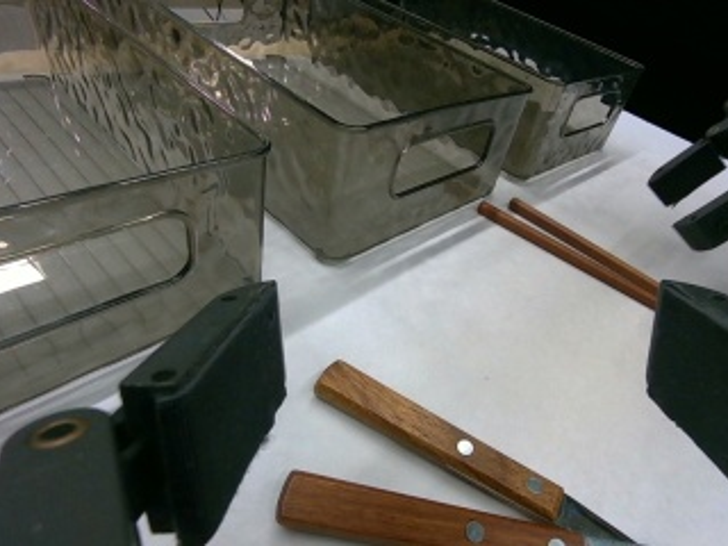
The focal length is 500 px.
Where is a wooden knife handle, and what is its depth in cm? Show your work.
Position in the image: (344, 387)
Edges: (322, 373), (559, 509)
Span in pixels = sqrt((559 - 322)^2 + (509 - 373)^2) = 273 px
True span: about 9.7 cm
Distance = focal length * true span / span in pixels = 500 * 9.7 / 273 = 17.8 cm
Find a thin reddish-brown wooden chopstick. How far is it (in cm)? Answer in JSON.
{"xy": [519, 208], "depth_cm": 33.3}
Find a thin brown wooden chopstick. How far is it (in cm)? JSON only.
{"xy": [642, 294], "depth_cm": 28.9}
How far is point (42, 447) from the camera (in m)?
0.055
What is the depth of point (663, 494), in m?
0.195
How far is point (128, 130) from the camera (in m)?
0.269
